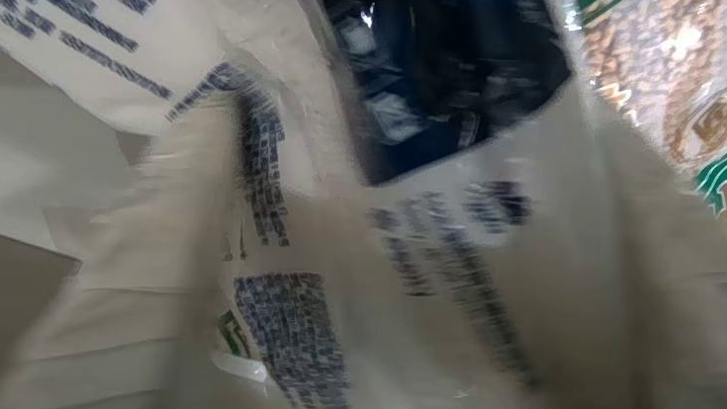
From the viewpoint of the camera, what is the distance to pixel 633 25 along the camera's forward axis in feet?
0.42

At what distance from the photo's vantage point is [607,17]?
12.6 cm

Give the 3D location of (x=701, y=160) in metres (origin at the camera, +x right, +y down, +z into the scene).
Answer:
(0.086, -0.011, 0.163)

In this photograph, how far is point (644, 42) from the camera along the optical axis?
0.429 feet

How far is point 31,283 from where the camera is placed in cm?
16.7

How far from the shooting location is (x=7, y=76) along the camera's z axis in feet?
0.42

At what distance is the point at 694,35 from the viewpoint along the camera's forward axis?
0.13 m

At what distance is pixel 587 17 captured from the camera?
12.6 centimetres

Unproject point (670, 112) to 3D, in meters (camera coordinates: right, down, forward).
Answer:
(0.070, -0.021, 0.144)

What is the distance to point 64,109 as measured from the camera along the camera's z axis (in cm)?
13.8

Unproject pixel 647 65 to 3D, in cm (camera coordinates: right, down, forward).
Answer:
(6.0, -3.0, 13.4)

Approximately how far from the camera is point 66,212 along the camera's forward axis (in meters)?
0.16
